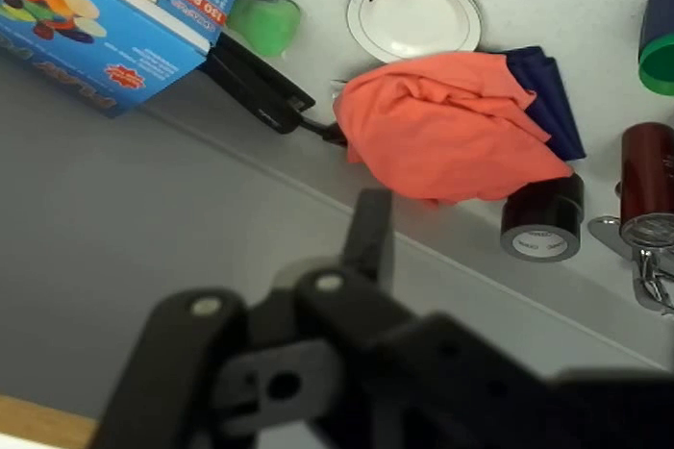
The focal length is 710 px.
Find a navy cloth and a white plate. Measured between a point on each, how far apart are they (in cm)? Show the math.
Navy cloth: pixel (535, 67), depth ≈ 83.4 cm
White plate: pixel (419, 21), depth ≈ 79.6 cm
Difference in the image plane ≈ 14.4 cm
Depth difference = 83.4 − 79.6 = 3.8 cm
Total distance = √(difference in the image plane² + depth difference²) = √(14.4² + 3.8²) = 14.9 cm
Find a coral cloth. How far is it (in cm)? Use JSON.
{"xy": [444, 137], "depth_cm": 89.8}
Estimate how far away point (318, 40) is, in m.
0.864
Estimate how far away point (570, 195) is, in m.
1.013
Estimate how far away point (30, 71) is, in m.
0.709
